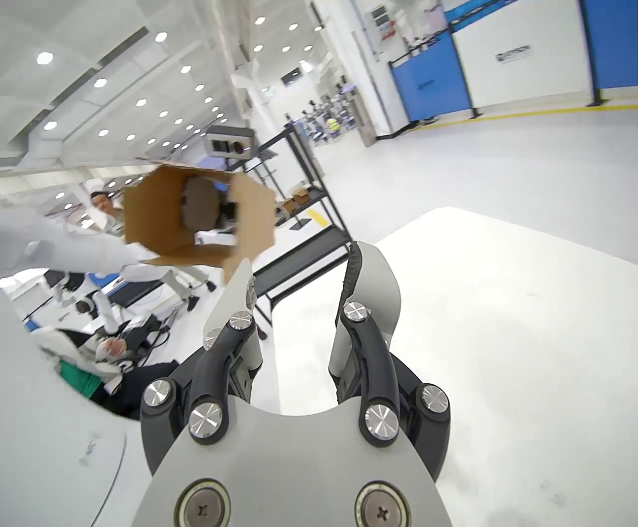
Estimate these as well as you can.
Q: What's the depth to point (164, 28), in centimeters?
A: 344.0 centimeters or so.
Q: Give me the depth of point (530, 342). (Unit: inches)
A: Maybe 11.9 inches.
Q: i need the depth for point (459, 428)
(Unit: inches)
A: Roughly 11.0 inches from the viewpoint.
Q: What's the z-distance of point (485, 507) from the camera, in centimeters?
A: That's 21.4 centimeters.
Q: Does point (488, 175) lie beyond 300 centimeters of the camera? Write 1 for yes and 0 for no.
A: 0
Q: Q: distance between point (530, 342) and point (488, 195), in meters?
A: Around 1.914 meters.
